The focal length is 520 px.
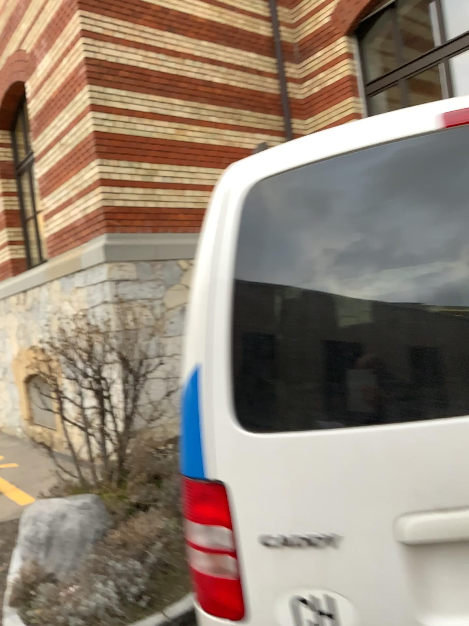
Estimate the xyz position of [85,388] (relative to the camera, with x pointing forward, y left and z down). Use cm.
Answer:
(366, 103, 58)

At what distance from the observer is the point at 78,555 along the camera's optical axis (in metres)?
2.91

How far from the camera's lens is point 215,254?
1.22m

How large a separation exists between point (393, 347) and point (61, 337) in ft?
9.88

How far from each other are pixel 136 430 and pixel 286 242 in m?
3.34

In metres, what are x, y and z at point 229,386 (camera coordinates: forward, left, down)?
(1.13, 0.01, 0.17)

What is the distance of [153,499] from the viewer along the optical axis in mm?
3684

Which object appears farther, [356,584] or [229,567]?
[229,567]

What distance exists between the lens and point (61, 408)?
3748mm

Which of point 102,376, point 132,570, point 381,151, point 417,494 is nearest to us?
point 417,494

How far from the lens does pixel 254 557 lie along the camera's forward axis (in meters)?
1.10

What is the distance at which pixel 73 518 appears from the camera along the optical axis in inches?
123

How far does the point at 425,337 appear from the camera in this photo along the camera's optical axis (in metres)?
1.01

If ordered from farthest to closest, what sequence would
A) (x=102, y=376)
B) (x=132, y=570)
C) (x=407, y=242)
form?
(x=102, y=376) > (x=132, y=570) > (x=407, y=242)

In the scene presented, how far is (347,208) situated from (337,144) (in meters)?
0.16

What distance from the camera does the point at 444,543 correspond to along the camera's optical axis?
100 cm

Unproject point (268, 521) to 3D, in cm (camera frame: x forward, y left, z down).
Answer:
(108, -7, 44)

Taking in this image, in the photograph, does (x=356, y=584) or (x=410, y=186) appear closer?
(x=356, y=584)

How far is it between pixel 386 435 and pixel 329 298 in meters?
0.29

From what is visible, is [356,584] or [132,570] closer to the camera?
[356,584]

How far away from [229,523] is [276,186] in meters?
0.75

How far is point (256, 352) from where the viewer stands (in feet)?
3.70

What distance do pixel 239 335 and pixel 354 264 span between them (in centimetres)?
29
